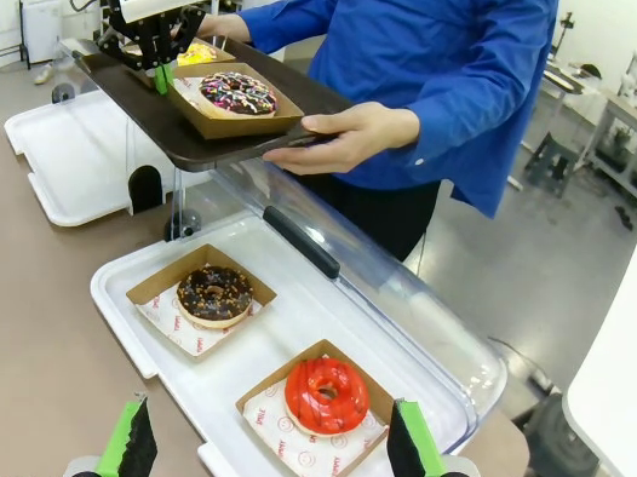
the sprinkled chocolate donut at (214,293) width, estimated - 9.2 centimeters.
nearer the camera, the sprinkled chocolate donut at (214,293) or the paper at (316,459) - The paper.
